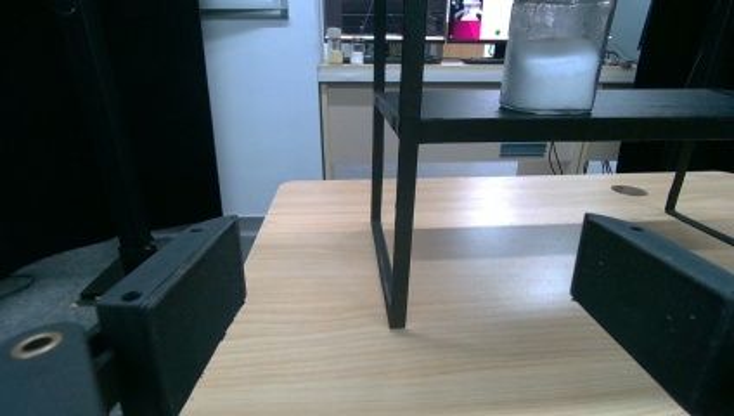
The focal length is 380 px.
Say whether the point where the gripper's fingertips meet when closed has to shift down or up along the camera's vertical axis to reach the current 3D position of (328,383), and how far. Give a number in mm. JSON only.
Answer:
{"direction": "down", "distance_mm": 114}

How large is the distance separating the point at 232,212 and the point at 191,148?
41.2 cm

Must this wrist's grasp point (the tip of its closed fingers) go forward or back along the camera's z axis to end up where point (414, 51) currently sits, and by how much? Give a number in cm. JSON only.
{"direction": "forward", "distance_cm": 11.7}

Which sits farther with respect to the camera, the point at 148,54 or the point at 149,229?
the point at 149,229

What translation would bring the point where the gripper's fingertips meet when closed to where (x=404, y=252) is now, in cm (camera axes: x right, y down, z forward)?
(1.8, 2.5, 16.9)

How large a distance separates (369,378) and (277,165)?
1.474 metres

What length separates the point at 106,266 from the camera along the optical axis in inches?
60.27

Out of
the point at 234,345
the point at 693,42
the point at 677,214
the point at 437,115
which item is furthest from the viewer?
the point at 693,42

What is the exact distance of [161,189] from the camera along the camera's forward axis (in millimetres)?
1411

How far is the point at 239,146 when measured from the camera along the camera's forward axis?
1.606m

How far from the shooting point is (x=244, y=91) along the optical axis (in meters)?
1.527

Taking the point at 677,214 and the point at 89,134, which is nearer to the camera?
the point at 677,214

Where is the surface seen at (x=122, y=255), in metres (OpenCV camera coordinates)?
(-0.908, 0.175, 1.382)

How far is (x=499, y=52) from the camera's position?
1895mm

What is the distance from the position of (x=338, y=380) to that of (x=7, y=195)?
5.007 ft

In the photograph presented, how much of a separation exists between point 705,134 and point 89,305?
1.625m

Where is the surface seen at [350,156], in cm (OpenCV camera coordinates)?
(-7.4, -22.9, 167.6)

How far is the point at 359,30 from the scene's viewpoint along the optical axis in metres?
1.796

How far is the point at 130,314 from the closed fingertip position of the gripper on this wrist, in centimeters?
7.3

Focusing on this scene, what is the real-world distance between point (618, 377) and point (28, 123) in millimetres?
1613

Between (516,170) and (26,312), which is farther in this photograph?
(516,170)

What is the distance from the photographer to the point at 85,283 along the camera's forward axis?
4.651ft

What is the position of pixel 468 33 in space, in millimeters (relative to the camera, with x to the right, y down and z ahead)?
(492, -849, 1821)

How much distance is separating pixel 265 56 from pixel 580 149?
1442mm

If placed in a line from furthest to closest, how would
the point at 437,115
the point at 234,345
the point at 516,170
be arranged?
1. the point at 516,170
2. the point at 234,345
3. the point at 437,115

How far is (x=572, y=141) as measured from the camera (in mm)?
248

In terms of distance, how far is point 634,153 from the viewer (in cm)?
145.7
